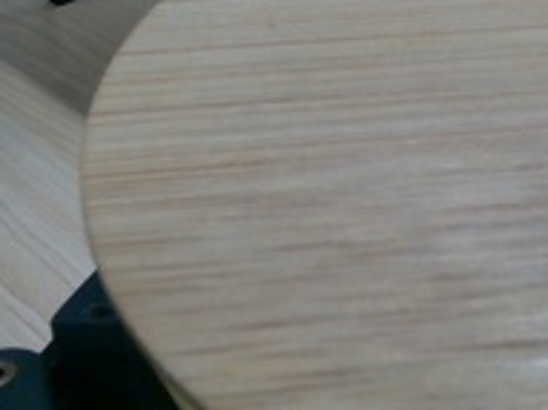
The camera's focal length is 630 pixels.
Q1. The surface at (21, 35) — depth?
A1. ~44.3 centimeters

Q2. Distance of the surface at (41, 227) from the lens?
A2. ~31.3 centimeters

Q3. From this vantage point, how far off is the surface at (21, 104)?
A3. ~38.7 centimeters

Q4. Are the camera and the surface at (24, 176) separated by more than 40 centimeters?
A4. nope

